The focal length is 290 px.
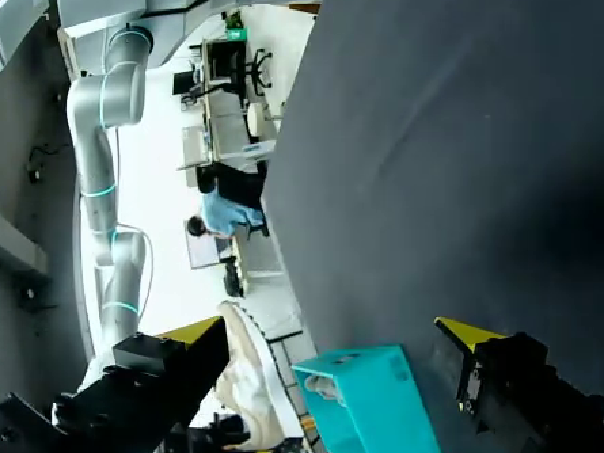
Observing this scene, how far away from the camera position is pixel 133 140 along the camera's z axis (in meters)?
3.60

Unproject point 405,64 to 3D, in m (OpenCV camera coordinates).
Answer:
(0.136, -0.220, 0.326)

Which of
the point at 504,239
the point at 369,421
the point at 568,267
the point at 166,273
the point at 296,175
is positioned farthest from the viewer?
the point at 166,273

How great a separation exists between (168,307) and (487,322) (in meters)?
3.28

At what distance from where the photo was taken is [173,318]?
290.8 centimetres

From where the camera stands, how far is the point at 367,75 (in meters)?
0.41

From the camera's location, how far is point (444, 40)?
253mm

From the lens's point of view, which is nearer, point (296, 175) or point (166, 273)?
point (296, 175)

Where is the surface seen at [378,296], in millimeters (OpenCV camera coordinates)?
(142, 133, 519)

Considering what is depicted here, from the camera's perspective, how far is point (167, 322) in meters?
2.87

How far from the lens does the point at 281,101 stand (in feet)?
9.81

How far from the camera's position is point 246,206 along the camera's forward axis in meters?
2.37

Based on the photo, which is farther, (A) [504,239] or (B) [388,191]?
(B) [388,191]

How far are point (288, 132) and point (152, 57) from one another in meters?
0.48

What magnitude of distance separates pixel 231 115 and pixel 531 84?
171.79 inches

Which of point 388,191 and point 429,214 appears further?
point 388,191

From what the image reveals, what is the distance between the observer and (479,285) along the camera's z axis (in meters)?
0.29

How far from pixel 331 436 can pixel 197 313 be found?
2.67m

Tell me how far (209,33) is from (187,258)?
155.75 inches

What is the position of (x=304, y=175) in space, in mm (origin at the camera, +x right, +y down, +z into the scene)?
(6, -130, 729)

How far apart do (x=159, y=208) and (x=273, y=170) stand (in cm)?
293.7

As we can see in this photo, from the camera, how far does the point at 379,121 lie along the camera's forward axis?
1.340 ft

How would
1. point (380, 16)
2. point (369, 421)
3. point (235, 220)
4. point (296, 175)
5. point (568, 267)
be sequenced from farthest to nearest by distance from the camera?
point (235, 220), point (296, 175), point (369, 421), point (380, 16), point (568, 267)
